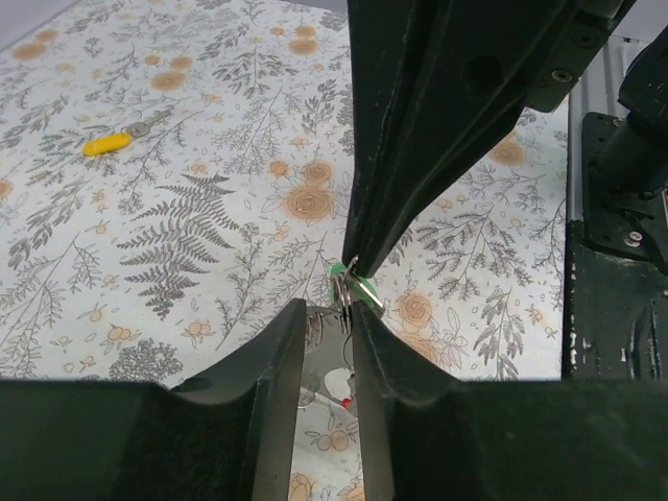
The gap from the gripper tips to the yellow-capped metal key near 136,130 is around 0.39 metres.
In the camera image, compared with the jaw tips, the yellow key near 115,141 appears higher.
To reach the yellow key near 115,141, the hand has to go left.
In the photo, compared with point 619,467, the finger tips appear higher.
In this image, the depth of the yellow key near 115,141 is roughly 0.42 metres.
